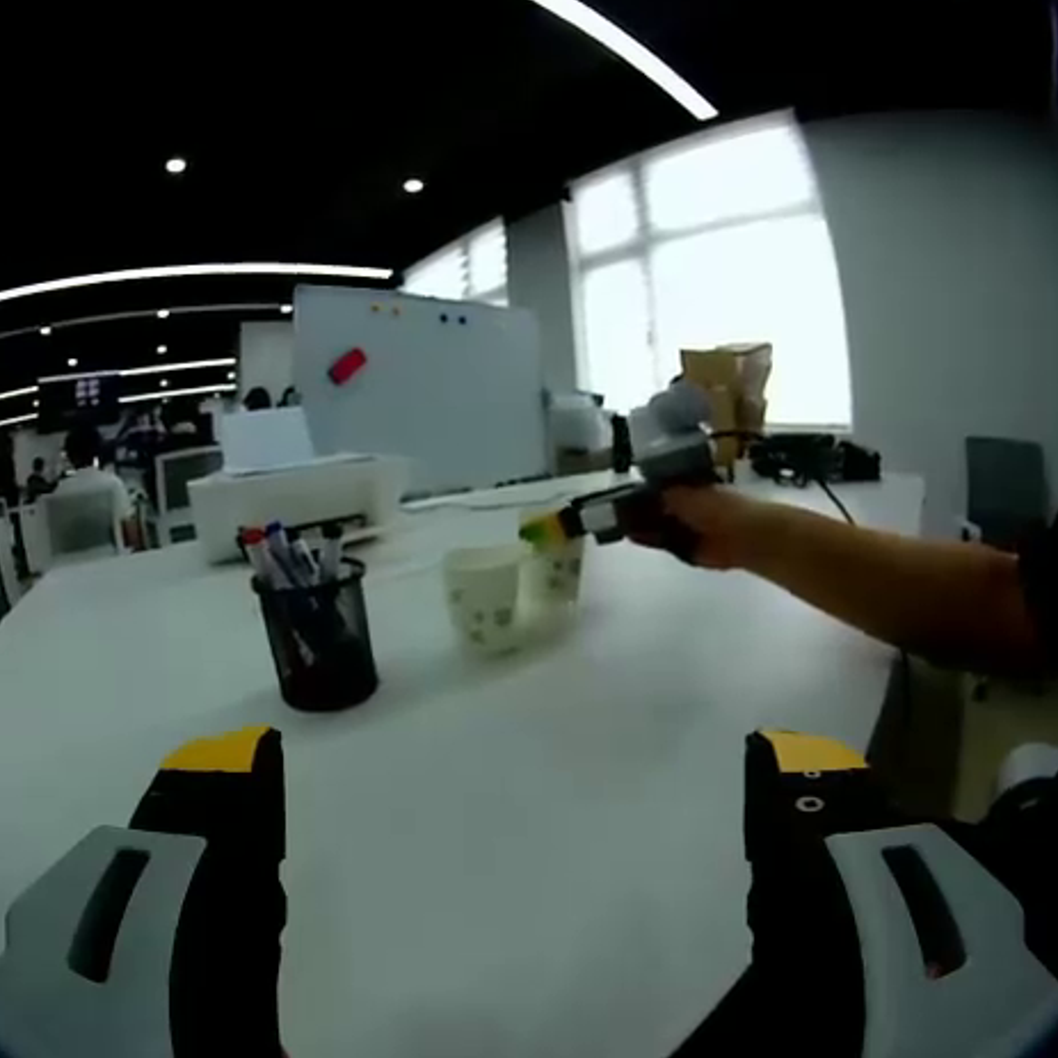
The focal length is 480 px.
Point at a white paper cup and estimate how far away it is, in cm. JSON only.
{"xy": [478, 574], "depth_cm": 37.8}
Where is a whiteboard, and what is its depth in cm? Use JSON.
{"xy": [444, 396], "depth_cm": 142.1}
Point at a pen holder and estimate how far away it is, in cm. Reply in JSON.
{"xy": [316, 624], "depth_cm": 30.9}
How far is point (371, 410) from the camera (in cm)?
126.9
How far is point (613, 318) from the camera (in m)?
2.814
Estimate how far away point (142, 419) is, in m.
4.245
